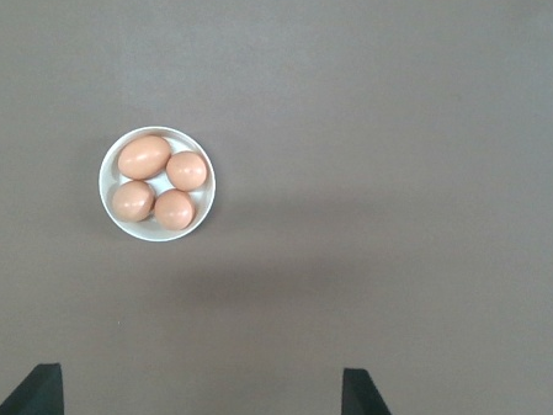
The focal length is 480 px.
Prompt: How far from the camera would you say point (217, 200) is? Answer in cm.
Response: 53.6

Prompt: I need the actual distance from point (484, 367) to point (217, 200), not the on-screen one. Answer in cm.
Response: 38.8

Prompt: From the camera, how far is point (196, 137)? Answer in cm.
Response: 52.1

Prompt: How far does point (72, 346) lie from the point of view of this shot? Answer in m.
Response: 0.549

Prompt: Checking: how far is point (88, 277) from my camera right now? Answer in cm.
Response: 53.6

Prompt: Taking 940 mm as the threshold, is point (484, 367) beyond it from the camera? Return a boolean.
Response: False

